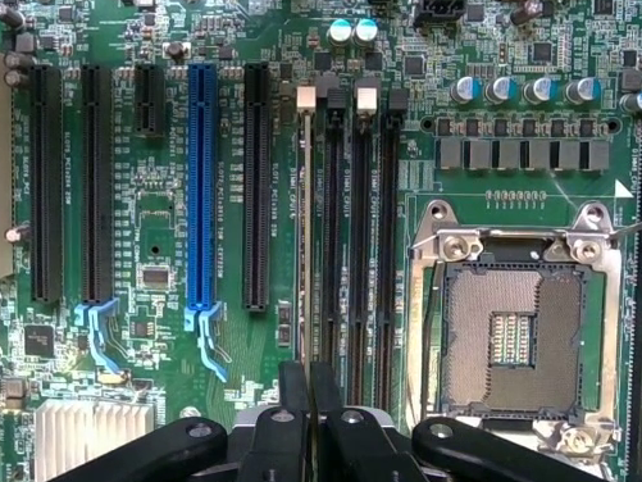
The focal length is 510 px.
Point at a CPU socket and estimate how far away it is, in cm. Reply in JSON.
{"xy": [511, 337], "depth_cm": 18.6}
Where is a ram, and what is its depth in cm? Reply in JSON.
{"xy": [304, 249], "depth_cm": 18.4}
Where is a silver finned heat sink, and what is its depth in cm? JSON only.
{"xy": [89, 437], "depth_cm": 19.3}
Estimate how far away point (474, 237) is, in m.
0.18
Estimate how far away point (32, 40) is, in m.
0.19
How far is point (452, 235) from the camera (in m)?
0.18
